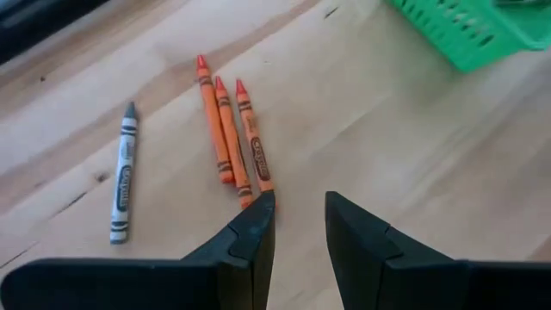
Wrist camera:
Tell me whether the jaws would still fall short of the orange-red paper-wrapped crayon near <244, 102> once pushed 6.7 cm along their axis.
Yes.
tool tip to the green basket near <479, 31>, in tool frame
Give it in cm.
right by 10.7, up by 6.9, forward by 8.0
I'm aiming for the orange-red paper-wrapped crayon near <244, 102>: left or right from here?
left
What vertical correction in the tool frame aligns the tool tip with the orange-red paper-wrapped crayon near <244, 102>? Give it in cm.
up by 2.6
